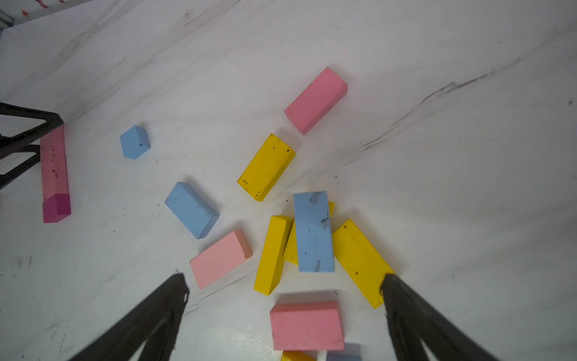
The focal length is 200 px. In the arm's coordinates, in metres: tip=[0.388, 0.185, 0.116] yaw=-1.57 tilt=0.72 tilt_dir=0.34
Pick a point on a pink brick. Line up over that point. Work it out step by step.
Pink brick: pixel (308, 325)
Where the gripper would land: (307, 259)
Offset right in the picture ≈ -0.003 m
Offset up in the picture ≈ -0.052 m
Picture right, in the arm's axes = (cos(yaw), sin(yaw)) = (cos(-1.57), sin(-1.57)) = (0.001, -1.000)
Picture up, in the arm's axes = (-sin(yaw), cos(yaw)) = (1.000, 0.001)
Move = offset right · picture right + offset up · picture up = -0.003 · (0.001, -1.000) + (-0.052) · (1.000, 0.001) = (-0.052, 0.003) m
New position = tip + move = (0.388, 0.185) + (-0.052, 0.003) = (0.336, 0.188) m
Length of the move = √((-0.052)² + 0.003²) = 0.052 m
Already lined up (within 0.02 m)? 0.052 ≥ 0.02, so no
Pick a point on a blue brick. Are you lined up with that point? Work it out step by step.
Blue brick: pixel (313, 231)
Where the gripper would land: (307, 259)
Offset right in the picture ≈ 0.005 m
Offset up in the picture ≈ 0.021 m
Picture right, in the arm's axes = (cos(yaw), sin(yaw)) = (cos(-1.57), sin(-1.57)) = (0.001, -1.000)
Picture up, in the arm's axes = (-sin(yaw), cos(yaw)) = (1.000, 0.001)
Move = offset right · picture right + offset up · picture up = 0.005 · (0.001, -1.000) + 0.021 · (1.000, 0.001) = (0.021, -0.005) m
New position = tip + move = (0.388, 0.185) + (0.021, -0.005) = (0.409, 0.180) m
Length of the move = √(0.021² + (-0.005)²) = 0.022 m
Lined up (within 0.02 m)? 0.022 ≥ 0.02, so no
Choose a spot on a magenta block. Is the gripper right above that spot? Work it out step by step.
Magenta block: pixel (56, 207)
Where the gripper would land: (307, 259)
Offset right in the picture ≈ -0.354 m
Offset up in the picture ≈ 0.041 m
Picture right, in the arm's axes = (cos(yaw), sin(yaw)) = (cos(-1.57), sin(-1.57)) = (0.001, -1.000)
Picture up, in the arm's axes = (-sin(yaw), cos(yaw)) = (1.000, 0.001)
Move = offset right · picture right + offset up · picture up = -0.354 · (0.001, -1.000) + 0.041 · (1.000, 0.001) = (0.041, 0.354) m
New position = tip + move = (0.388, 0.185) + (0.041, 0.354) = (0.429, 0.539) m
Length of the move = √(0.041² + 0.354²) = 0.356 m
Lined up (within 0.02 m)? 0.356 ≥ 0.02, so no
